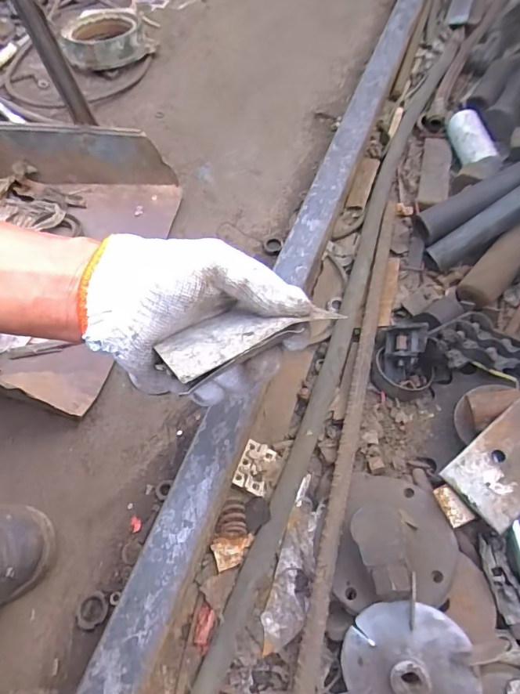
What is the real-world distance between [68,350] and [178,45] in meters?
0.619

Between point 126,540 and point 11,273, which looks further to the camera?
point 126,540

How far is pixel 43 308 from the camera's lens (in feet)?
0.904

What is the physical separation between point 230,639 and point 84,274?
0.289 metres

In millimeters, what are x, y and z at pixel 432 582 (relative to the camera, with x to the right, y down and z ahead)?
(128, 174, 342)

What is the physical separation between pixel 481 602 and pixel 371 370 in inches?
8.44

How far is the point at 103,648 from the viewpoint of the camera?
30.4 cm

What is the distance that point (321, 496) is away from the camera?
0.426 m

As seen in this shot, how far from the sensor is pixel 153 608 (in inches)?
12.41

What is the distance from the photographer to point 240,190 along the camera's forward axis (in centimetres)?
64.5

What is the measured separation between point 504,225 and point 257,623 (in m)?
0.473

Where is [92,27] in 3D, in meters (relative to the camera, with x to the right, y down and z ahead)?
(-0.307, -0.587, 0.847)

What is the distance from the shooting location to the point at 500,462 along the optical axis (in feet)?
1.194

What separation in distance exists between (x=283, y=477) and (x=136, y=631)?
0.168 m

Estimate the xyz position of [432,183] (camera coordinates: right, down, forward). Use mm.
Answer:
(225, -213, 601)

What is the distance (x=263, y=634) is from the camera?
0.371 m

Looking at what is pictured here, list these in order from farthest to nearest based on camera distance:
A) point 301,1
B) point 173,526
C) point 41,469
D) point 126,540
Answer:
point 301,1 → point 41,469 → point 126,540 → point 173,526

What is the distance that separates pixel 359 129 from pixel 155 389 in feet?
1.289

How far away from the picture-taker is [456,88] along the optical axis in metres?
0.690

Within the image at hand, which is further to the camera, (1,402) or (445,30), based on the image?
(445,30)

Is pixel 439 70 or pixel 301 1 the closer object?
pixel 439 70

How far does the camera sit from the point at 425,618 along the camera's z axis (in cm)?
32.7

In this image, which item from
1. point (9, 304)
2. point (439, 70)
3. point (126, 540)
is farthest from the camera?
point (439, 70)
